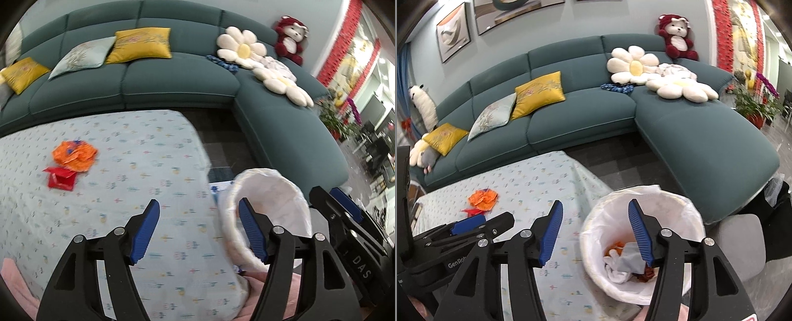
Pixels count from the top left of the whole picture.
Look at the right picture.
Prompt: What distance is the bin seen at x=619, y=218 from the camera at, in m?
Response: Around 0.378 m

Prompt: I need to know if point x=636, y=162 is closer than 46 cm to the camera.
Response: No

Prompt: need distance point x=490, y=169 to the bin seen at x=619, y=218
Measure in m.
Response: Around 0.957 m

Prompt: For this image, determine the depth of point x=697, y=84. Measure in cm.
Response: Around 75.4 cm

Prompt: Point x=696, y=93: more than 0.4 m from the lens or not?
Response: Yes

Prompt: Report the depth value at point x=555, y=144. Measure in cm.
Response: Around 91.1 cm

